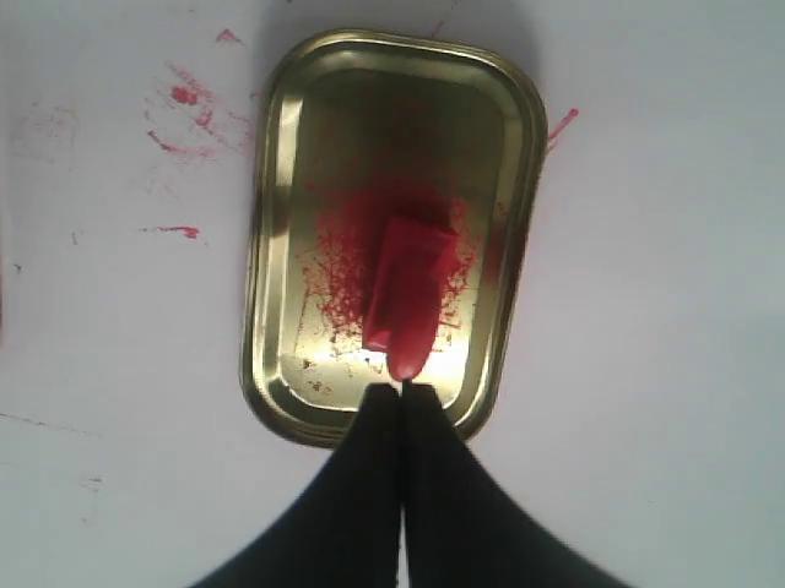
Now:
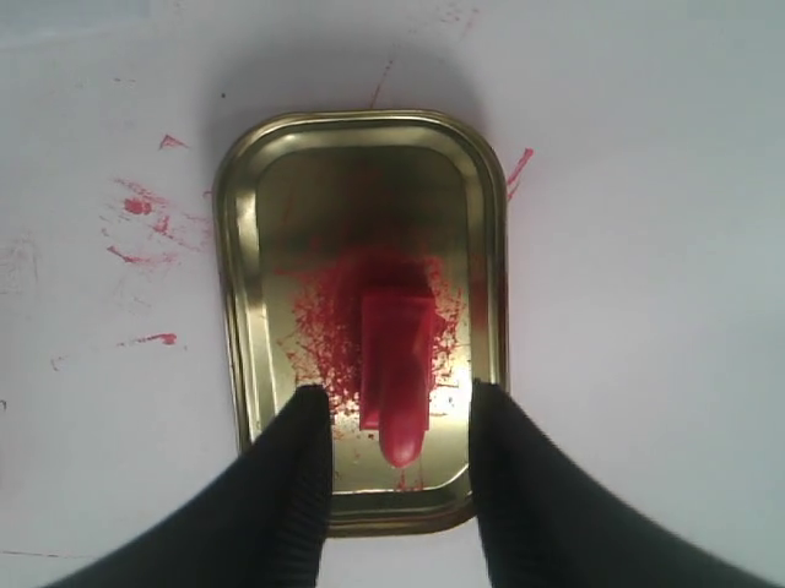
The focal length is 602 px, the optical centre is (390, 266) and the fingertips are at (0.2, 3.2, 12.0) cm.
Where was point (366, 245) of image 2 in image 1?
[398, 175]
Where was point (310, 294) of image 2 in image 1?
[336, 214]
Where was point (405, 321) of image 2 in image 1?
[424, 254]
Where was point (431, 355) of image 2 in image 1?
[441, 292]
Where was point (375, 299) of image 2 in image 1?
[399, 228]
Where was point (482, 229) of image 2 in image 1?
[513, 180]
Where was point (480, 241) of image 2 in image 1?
[508, 191]
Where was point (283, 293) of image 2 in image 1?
[310, 208]
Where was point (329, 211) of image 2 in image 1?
[369, 135]
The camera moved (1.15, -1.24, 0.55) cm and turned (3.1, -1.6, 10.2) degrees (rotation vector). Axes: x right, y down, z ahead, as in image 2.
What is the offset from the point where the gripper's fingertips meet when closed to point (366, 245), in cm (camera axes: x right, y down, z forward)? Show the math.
Same point in image 1: (398, 175)
Lens distortion: small
Corrected for the turn = (398, 175) rotated by (-3.1, 1.6, -10.2) degrees = (401, 206)
Shift in y = 206 - 245 = -39 px
Pixels from centre = 206 - 266 = -60 px
Depth = (focal length · move down - pixels from centre · move ahead) / shift = (602 · (-1.24) - (-60) · 0.55) / (-39) = (-746.48 - (-33)) / (-39) = -713.48 / (-39) = 18.3 cm
Right of the camera = (x - centre x) · depth / focal length = (366 - 390) · 18.3 / 602 = -0.7 cm
Down from the camera = (y - centre y) · depth / focal length = (245 - 266) · 18.3 / 602 = -0.6 cm
From the fingertips = (right, down, depth) - fingertips = (-0.7, -0.6, 18.3) - (0.2, 3.2, 12.0) = (-0.9, -3.8, 6.3) cm
Between the fingers? no
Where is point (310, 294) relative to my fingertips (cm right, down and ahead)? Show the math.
Same point in image 1: (336, 214)
Lens distortion: small
Corrected for the turn = (336, 214) rotated by (-3.1, 1.6, -10.2) degrees = (348, 255)
Shift in y = 255 - 294 = -39 px
Pixels from centre = 255 - 266 = -11 px
Depth = (focal length · move down - pixels from centre · move ahead) / shift = (602 · (-1.24) - (-11) · 0.55) / (-39) = (-746.48 - (-6.05)) / (-39) = -740.43 / (-39) = 19.0 cm
Right of the camera = (x - centre x) · depth / focal length = (310 - 390) · 19.0 / 602 = -2.5 cm
Down from the camera = (y - centre y) · depth / focal length = (294 - 266) · 19.0 / 602 = 0.9 cm
From the fingertips = (right, down, depth) - fingertips = (-2.5, 0.9, 19.0) - (0.2, 3.2, 12.0) = (-2.7, -2.3, 7.0) cm
Between the fingers? no
